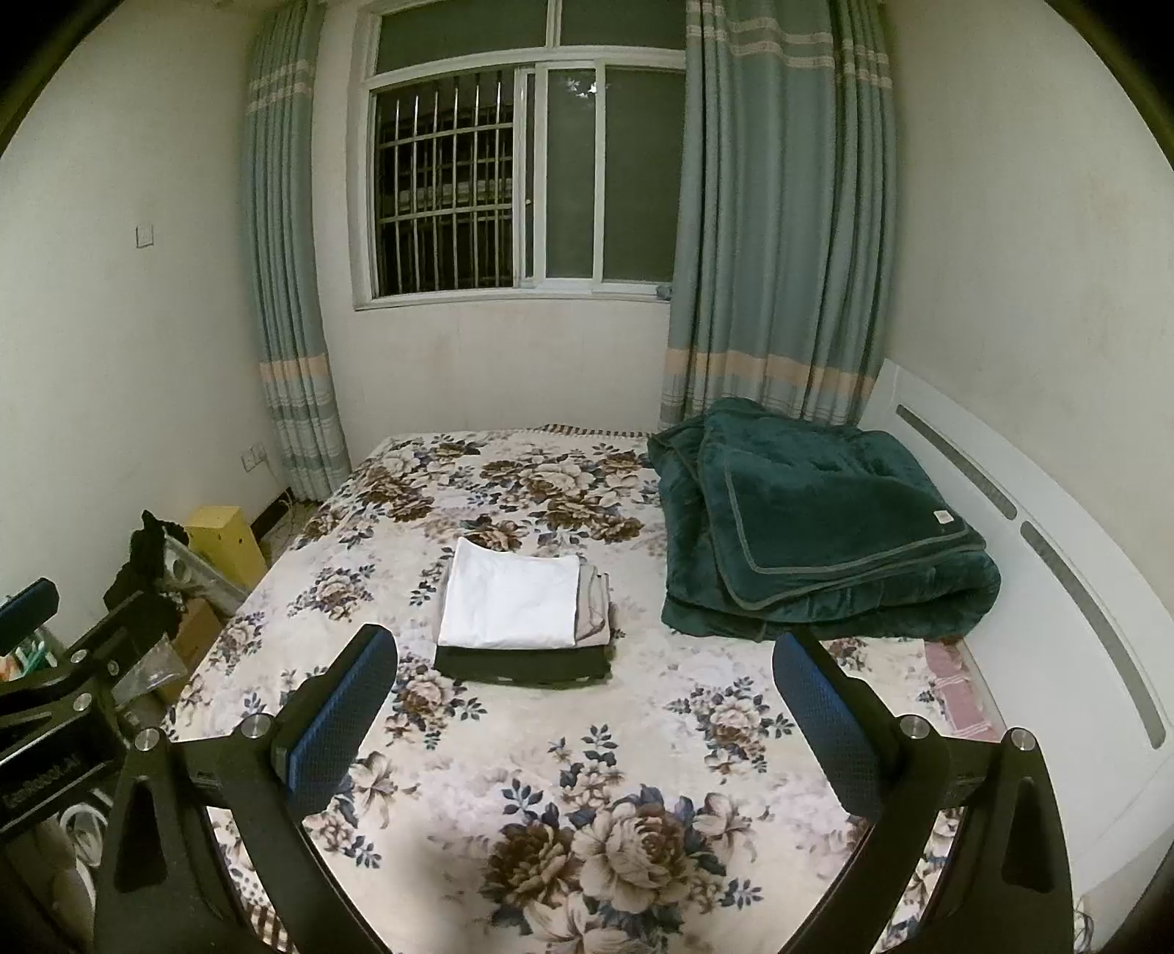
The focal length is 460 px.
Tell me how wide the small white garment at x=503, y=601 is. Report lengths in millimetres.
approximately 231 millimetres
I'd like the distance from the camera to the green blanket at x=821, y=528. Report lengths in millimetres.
approximately 790 millimetres
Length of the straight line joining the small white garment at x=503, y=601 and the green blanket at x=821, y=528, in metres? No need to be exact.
approximately 0.61 metres
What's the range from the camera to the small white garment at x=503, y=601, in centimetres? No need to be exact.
approximately 77 centimetres
